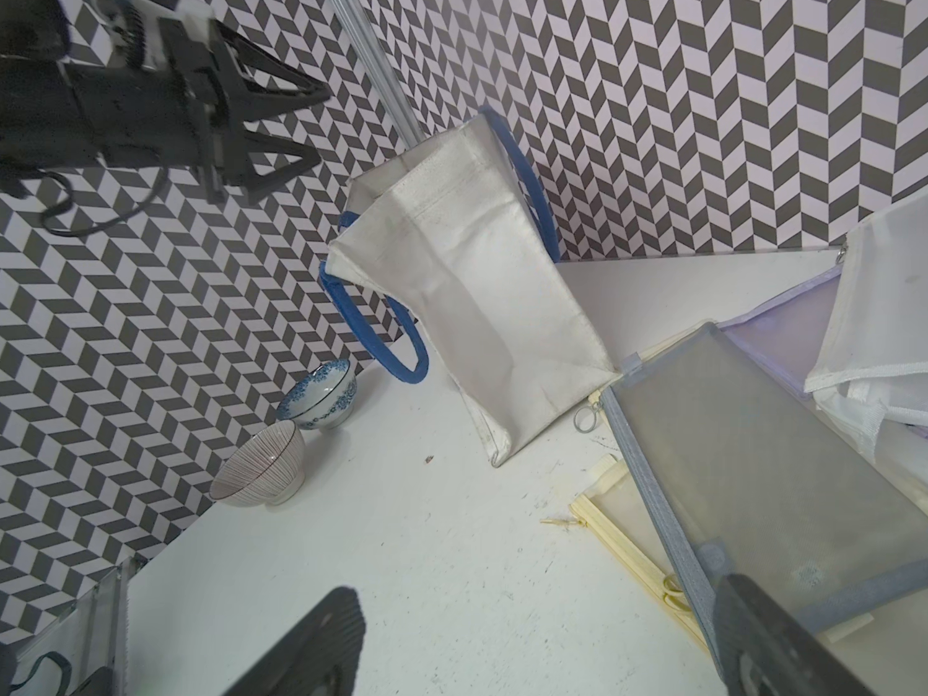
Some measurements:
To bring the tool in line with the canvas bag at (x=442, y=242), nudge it left.
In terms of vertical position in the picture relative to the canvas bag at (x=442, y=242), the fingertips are further down.
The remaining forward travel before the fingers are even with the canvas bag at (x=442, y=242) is 0.268 m.
